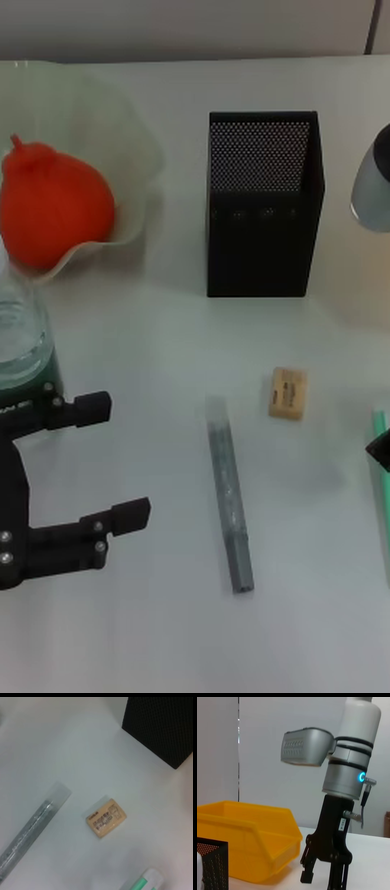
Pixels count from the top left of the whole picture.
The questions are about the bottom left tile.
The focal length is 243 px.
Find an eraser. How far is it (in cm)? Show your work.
Pixel: (107, 818)
Edge pixels: (92, 829), (119, 807)
Apparent size = sqrt((119 - 92)**2 + (829 - 807)**2) = 35 px
Real size ~ 3.2 cm
Depth = focal length * real size / apparent size = 243 * 3.2 / 35 = 22.2 cm
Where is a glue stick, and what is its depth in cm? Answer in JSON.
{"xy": [152, 880], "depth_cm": 20.8}
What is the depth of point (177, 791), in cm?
23.2
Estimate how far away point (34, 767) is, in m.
0.242
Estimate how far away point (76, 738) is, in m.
0.250
